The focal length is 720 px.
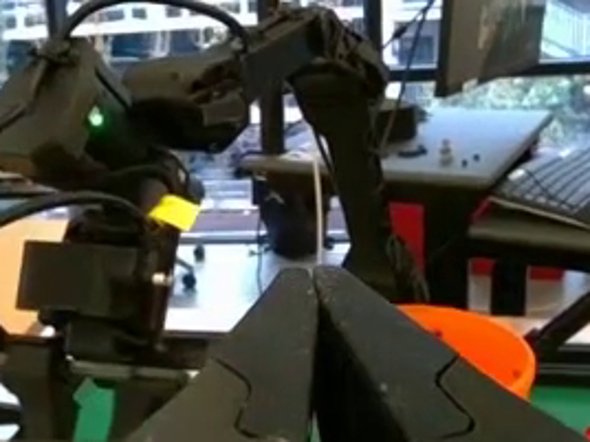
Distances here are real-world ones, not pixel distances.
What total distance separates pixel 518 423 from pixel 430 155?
1268 millimetres

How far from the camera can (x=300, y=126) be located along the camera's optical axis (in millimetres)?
1398

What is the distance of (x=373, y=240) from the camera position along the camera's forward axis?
0.761 meters

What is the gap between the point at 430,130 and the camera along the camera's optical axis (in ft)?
4.876

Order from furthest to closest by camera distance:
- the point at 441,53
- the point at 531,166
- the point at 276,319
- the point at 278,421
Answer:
the point at 531,166 > the point at 441,53 > the point at 276,319 > the point at 278,421

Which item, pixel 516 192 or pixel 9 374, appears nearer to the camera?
pixel 9 374

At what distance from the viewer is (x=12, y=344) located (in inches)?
14.32

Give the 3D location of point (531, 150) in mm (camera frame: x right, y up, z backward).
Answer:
(456, 140, -1438)

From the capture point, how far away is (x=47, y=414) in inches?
14.08

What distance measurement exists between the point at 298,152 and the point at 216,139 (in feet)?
2.977

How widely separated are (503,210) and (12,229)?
891 mm

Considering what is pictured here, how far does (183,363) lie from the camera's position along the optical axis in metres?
0.363

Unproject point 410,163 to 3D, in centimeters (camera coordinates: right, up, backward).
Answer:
(19.3, 9.9, -124.3)

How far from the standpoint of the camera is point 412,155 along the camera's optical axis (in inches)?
51.60

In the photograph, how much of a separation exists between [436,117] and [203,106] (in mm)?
1255

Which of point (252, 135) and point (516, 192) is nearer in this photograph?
point (516, 192)

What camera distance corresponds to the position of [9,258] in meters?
1.187

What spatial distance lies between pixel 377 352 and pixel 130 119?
346 mm

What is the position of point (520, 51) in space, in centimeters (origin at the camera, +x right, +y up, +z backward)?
(41.0, 31.3, -134.2)

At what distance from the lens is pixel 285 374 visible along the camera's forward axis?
0.237 feet

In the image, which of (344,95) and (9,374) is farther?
(344,95)

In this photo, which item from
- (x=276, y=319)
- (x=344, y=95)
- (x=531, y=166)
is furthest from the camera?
(x=531, y=166)

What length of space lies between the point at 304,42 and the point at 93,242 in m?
0.255
